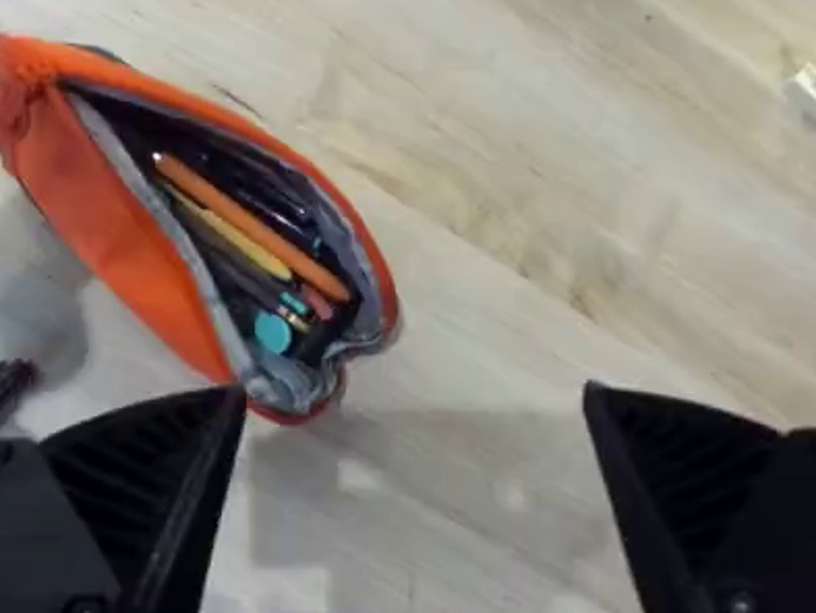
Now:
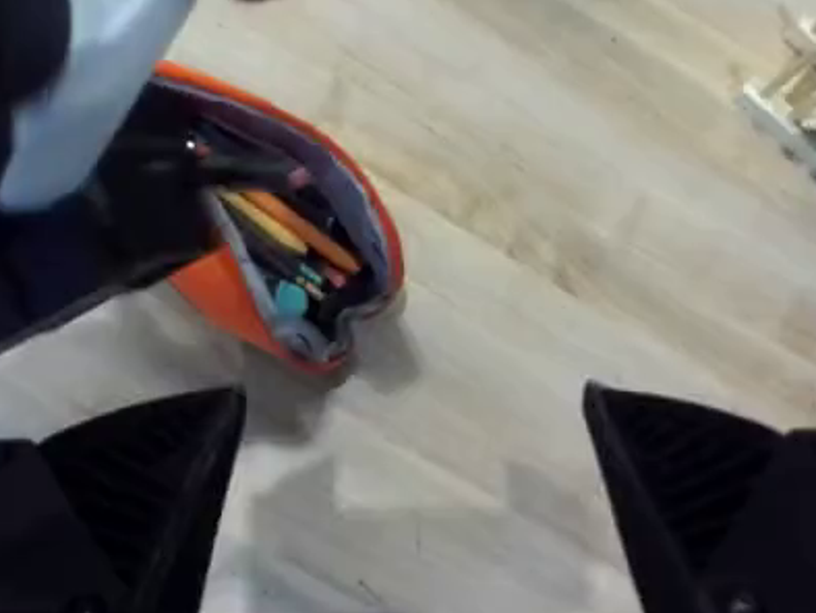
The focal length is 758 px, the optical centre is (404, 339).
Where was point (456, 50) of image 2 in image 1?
[466, 32]
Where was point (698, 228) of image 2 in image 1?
[736, 241]
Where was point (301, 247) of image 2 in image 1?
[284, 272]
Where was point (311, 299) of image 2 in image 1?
[295, 331]
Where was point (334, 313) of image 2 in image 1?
[321, 347]
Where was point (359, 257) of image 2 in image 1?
[348, 283]
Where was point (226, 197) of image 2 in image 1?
[199, 216]
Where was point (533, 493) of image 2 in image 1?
[538, 540]
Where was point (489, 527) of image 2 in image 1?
[490, 576]
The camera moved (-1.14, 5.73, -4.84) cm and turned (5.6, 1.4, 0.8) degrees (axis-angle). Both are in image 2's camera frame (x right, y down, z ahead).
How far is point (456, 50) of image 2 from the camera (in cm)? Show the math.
Same point in image 1: (466, 32)
Lens distortion: small
With the camera's turn undone = (466, 32) rotated by (-5.6, -1.4, -0.8) degrees = (442, 115)
Disparity in y = 115 - 50 = 65 px
Pixels from centre = 115 - 339 = -224 px
Depth = (focal length * move down - pixels from centre * move ahead) / disparity = (758 * 5.73 - (-224) * (-4.84)) / 65 = (4343.34 - 1084.16) / 65 = 3259.18 / 65 = 50.1 cm
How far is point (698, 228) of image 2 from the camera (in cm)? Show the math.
Same point in image 1: (736, 241)
Lens distortion: small
With the camera's turn undone = (736, 241) rotated by (-5.6, -1.4, -0.8) degrees = (711, 312)
Disparity in y = 312 - 228 = 84 px
Pixels from centre = 312 - 339 = -27 px
Depth = (focal length * move down - pixels from centre * move ahead) / disparity = (758 * 5.73 - (-27) * (-4.84)) / 84 = (4343.34 - 130.68) / 84 = 4212.66 / 84 = 50.2 cm
